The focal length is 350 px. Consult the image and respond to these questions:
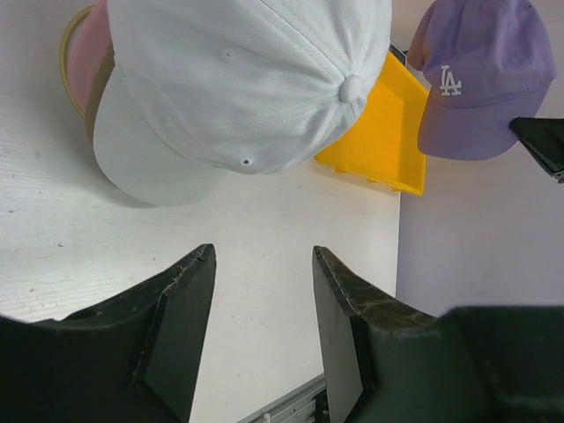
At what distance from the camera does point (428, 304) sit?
2.862ft

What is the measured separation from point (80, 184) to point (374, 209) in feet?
1.956

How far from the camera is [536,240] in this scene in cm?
73.0

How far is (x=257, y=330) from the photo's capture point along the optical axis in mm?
510

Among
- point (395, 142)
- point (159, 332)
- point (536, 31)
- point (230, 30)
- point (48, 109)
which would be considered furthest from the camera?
point (395, 142)

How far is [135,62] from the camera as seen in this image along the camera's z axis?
0.640 ft

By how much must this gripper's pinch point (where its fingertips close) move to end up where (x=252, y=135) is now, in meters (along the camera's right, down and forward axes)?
(-0.008, -0.063, 0.051)

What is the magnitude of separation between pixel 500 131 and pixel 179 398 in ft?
1.583

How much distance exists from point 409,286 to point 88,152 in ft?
2.686

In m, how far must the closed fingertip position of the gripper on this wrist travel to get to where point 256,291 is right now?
0.366

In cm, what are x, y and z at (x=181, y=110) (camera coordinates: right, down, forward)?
(-5.4, -6.0, 20.0)

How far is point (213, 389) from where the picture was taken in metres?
0.453

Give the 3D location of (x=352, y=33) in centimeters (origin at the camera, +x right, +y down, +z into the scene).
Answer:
(4.1, -9.6, 18.2)

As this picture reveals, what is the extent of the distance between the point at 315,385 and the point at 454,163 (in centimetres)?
60.1

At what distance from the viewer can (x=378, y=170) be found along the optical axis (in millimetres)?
765

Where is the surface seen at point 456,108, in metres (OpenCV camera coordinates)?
(0.243, -0.143, 0.462)

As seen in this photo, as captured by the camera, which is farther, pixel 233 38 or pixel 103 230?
pixel 103 230

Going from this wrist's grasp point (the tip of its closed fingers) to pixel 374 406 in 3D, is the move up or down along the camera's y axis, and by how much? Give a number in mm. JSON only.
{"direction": "down", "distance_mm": 20}

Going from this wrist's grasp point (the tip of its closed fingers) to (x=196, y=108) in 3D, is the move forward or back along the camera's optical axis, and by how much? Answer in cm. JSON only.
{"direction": "forward", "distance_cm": 4.2}

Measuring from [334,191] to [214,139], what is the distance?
18.10 inches

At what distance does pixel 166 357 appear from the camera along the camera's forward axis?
3.48 inches

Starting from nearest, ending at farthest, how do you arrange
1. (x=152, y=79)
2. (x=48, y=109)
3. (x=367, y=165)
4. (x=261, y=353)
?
(x=152, y=79)
(x=48, y=109)
(x=261, y=353)
(x=367, y=165)

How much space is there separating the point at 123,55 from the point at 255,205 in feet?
1.014

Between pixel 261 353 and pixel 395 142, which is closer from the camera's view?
pixel 261 353

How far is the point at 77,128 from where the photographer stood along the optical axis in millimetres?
316

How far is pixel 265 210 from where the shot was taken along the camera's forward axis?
1.666 ft

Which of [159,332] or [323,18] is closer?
[159,332]
